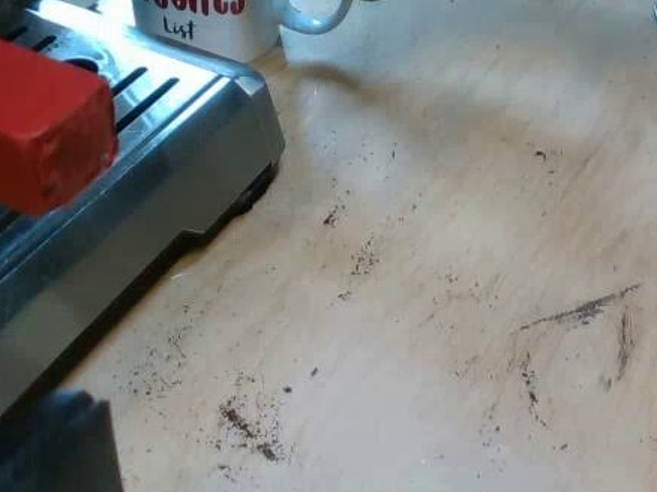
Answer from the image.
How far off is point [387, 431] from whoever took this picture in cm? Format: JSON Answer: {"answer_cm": 33}
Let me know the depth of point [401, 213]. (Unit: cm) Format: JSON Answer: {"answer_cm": 42}
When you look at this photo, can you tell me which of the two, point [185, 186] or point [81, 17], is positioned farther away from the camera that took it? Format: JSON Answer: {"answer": "point [81, 17]"}
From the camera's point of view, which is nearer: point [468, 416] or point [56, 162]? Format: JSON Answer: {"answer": "point [56, 162]"}
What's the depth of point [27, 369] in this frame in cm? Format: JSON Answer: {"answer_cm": 32}
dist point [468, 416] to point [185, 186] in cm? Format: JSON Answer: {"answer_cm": 14}
